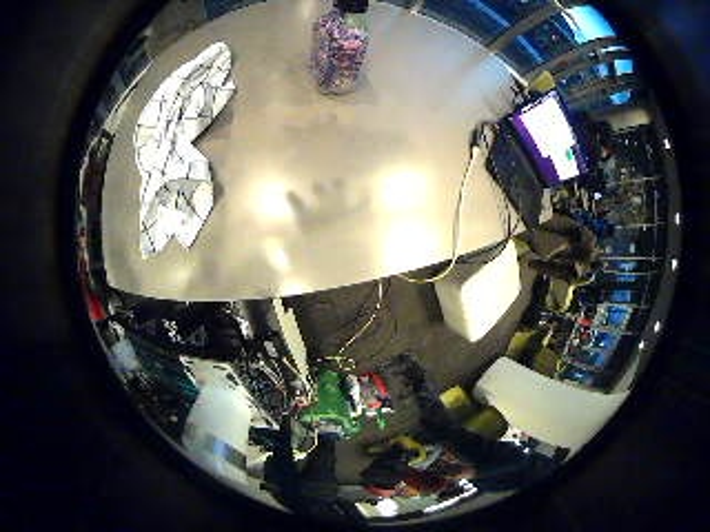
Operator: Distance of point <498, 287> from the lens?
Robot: 864mm
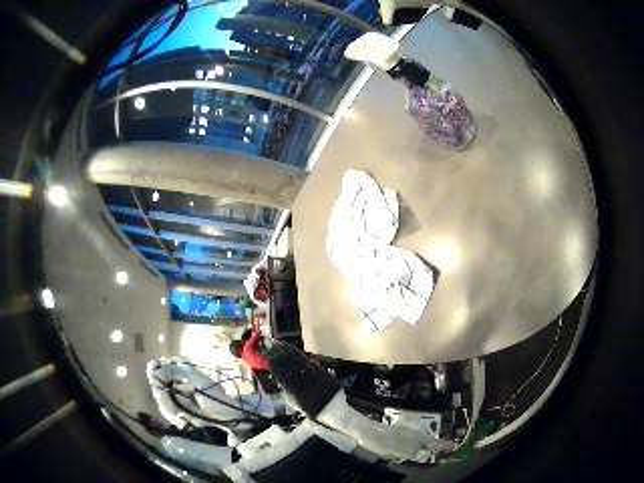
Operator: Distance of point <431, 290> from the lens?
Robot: 237mm
